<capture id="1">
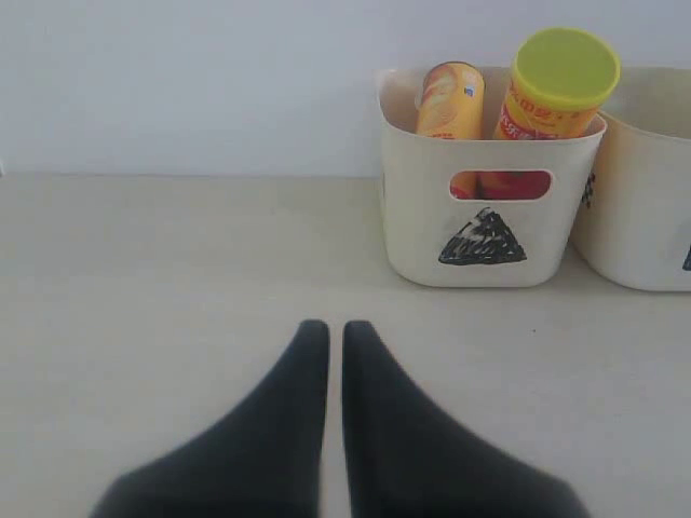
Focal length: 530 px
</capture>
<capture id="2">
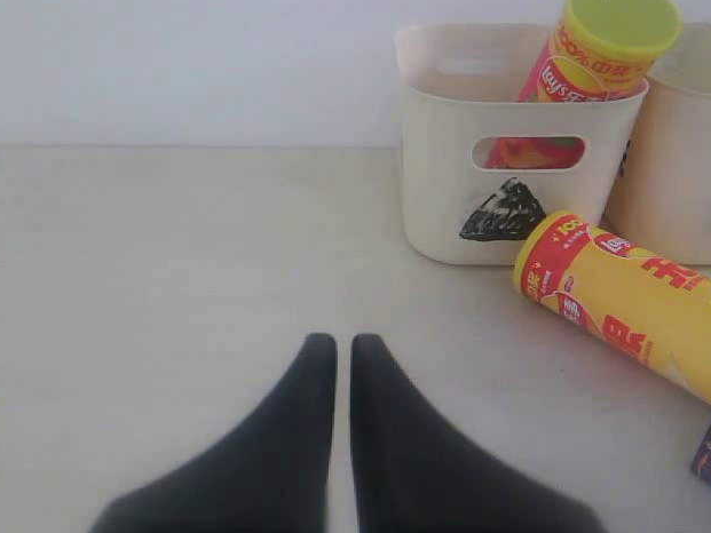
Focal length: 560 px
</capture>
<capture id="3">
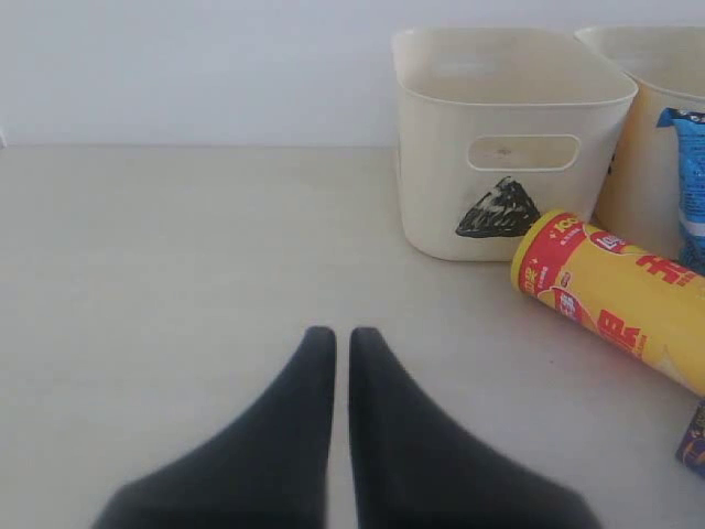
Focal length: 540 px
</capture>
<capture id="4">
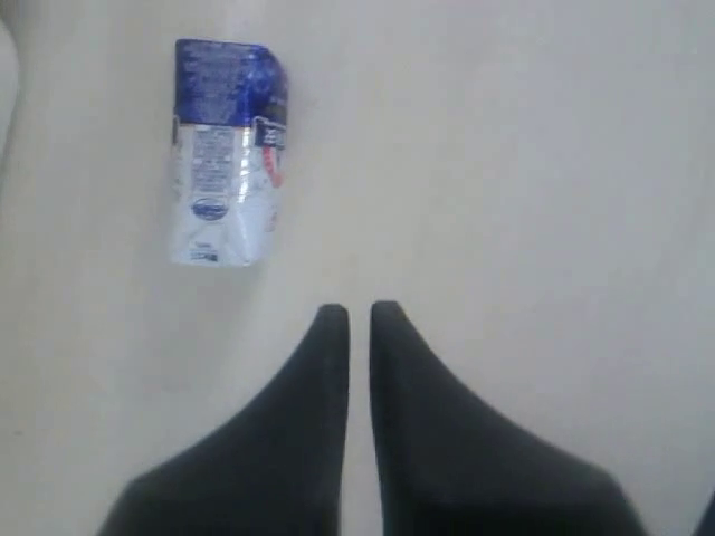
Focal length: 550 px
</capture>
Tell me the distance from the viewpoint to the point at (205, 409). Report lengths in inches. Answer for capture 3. Approx. 13.6 inches
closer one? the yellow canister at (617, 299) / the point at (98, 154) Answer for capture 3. The yellow canister at (617, 299)
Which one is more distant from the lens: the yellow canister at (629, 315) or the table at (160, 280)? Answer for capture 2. The table
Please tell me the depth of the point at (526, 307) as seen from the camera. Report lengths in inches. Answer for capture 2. Approx. 17.0 inches
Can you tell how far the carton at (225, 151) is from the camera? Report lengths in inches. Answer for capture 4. Approx. 9.8 inches
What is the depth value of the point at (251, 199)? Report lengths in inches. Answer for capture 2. Approx. 22.5 inches
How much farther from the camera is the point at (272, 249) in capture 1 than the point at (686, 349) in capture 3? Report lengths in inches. 8.7 inches
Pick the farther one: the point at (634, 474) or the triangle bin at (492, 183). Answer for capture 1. The triangle bin at (492, 183)
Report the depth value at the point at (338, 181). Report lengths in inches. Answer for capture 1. Approx. 27.0 inches
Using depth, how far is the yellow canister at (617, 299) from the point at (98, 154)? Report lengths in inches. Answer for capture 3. Approx. 23.2 inches
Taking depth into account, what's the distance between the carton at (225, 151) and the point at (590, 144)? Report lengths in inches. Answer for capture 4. Approx. 7.4 inches
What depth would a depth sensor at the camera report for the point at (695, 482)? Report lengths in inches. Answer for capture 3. Approx. 11.8 inches
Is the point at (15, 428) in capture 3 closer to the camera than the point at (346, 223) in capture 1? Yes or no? Yes
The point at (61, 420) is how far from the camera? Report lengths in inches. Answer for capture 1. Approx. 14.0 inches
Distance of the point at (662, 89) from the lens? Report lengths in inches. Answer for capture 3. Approx. 15.9 inches
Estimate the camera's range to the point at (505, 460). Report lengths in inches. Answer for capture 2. Approx. 12.8 inches
